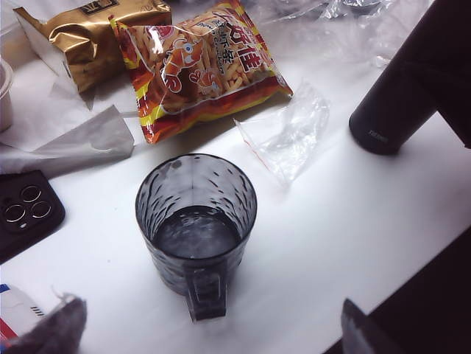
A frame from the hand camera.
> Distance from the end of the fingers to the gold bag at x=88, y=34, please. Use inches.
13.3 in.
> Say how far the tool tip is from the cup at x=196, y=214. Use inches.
8.0 in.
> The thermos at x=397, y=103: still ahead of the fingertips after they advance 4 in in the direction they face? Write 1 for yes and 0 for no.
1
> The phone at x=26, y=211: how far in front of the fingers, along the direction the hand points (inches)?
6.6 in.
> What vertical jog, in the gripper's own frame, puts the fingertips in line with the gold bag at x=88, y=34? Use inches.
Up 1.6 in.
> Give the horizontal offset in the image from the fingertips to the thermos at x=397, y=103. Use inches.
Right 6.0 in.
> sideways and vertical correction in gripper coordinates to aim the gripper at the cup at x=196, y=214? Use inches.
Left 1.3 in, down 3.6 in.
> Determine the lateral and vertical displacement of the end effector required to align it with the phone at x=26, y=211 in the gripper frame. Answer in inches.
Left 6.9 in, down 3.3 in.
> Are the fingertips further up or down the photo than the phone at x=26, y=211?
Down.
